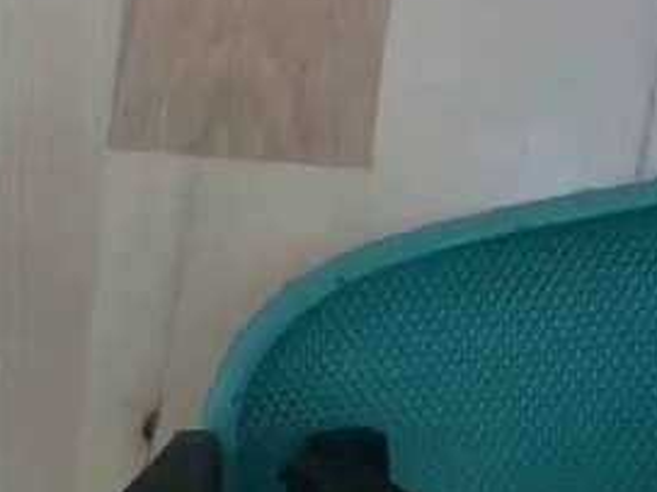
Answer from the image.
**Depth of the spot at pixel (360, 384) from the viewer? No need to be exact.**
12 centimetres

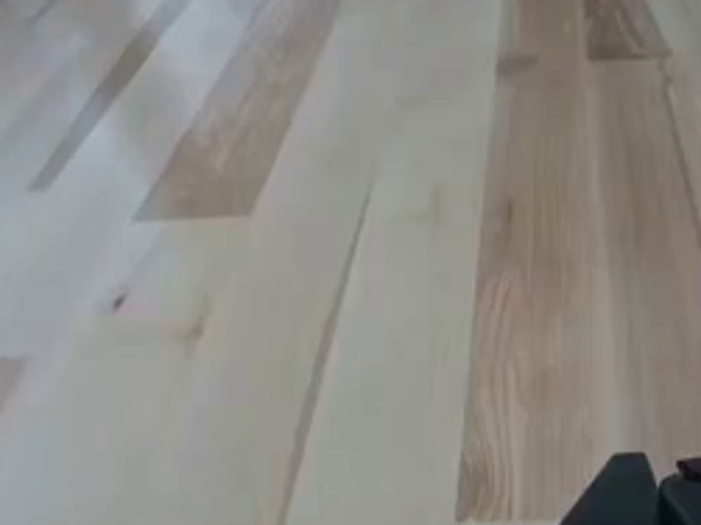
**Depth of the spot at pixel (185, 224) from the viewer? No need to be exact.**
37 centimetres

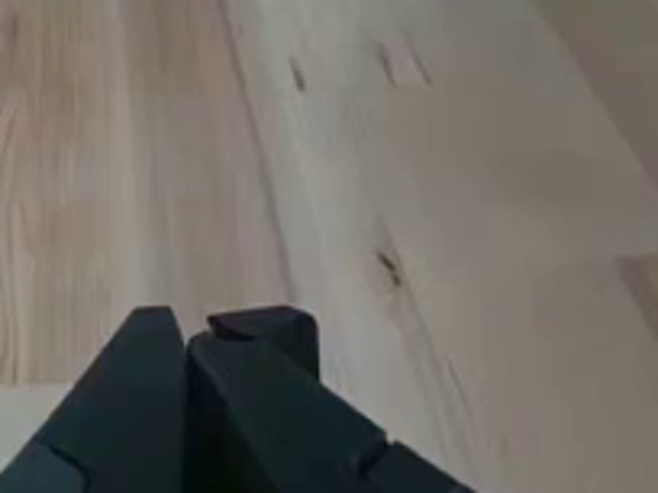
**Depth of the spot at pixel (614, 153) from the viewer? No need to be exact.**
30 centimetres

